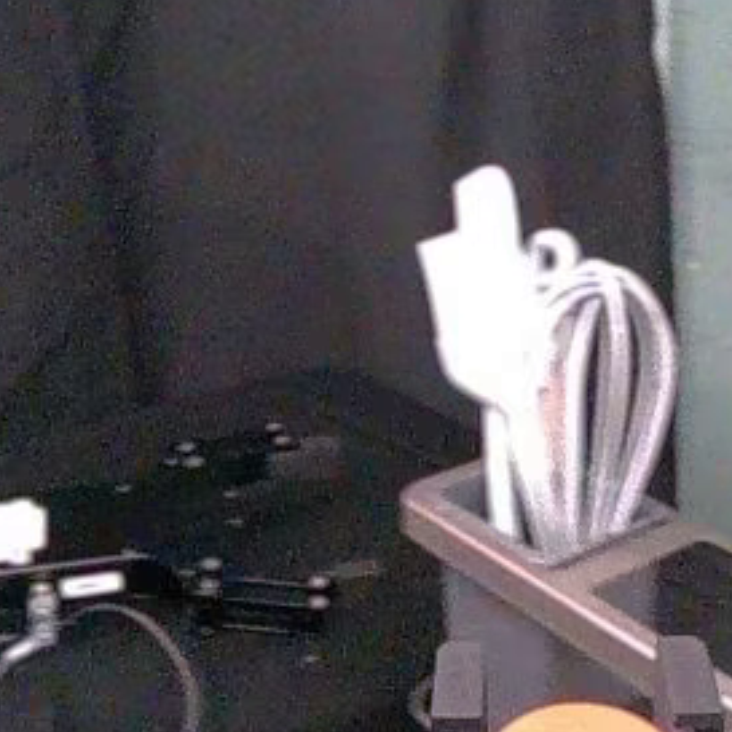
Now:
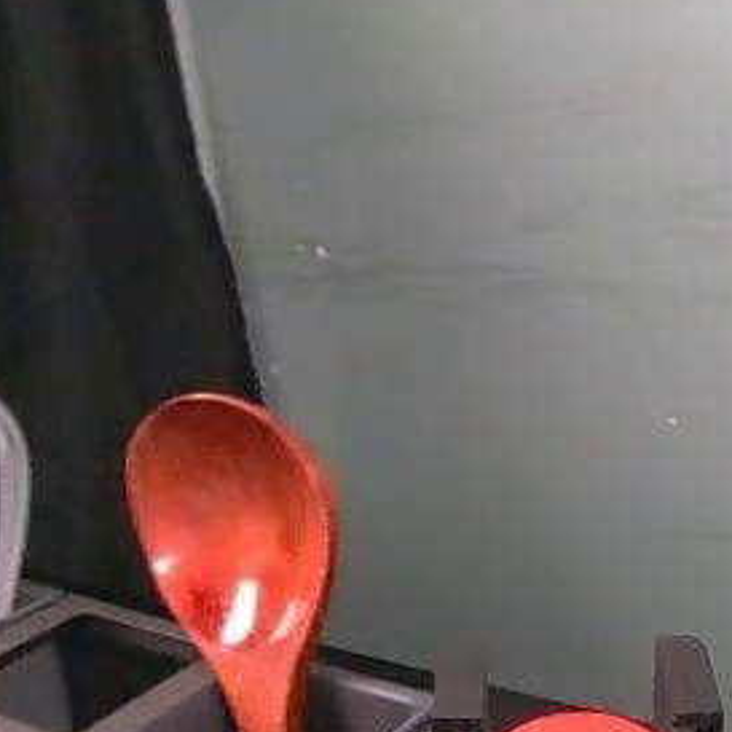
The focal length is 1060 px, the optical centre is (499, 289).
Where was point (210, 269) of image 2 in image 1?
[648, 154]
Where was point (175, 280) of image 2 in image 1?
[613, 160]
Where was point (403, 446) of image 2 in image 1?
out of view
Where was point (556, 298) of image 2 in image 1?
out of view
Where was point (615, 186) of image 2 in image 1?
out of view
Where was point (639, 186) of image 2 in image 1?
out of view
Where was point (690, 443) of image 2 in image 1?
out of view
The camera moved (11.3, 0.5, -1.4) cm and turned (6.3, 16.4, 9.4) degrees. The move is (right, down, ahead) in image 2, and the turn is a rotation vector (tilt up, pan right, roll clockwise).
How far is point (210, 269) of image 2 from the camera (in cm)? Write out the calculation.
Same point in image 1: (648, 154)
Lens distortion: small
Without the rotation = (648, 154) rotated by (-6.3, -16.4, -9.4) degrees = (329, 274)
Shift in x = 329 - 210 = 119 px
Pixels from centre = 329 - 499 = -170 px
Depth = (focal length * move right - pixels from centre * move ahead) / shift = (1060 * 11.3 - (-170) * (-1.4)) / 119 = (11978 - 238) / 119 = 11740 / 119 = 98.7 cm
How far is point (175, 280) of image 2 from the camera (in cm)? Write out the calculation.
Same point in image 1: (613, 160)
Lens distortion: small
Without the rotation = (613, 160) rotated by (-6.3, -16.4, -9.4) degrees = (295, 285)
Shift in x = 295 - 175 = 120 px
Pixels from centre = 295 - 499 = -204 px
Depth = (focal length * move right - pixels from centre * move ahead) / shift = (1060 * 11.3 - (-204) * (-1.4)) / 120 = (11978 - 285.6) / 120 = 11692.4 / 120 = 97.4 cm
